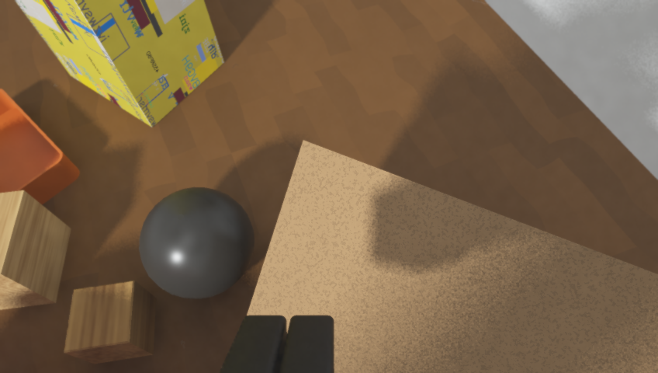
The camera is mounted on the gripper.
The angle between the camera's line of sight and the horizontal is 59°.
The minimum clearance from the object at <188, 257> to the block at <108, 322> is 0.007 m.
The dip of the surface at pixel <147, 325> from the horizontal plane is 90°.
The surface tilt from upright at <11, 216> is 90°.
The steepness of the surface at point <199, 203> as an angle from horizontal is 23°.
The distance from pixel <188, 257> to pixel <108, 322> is 0.051 m.
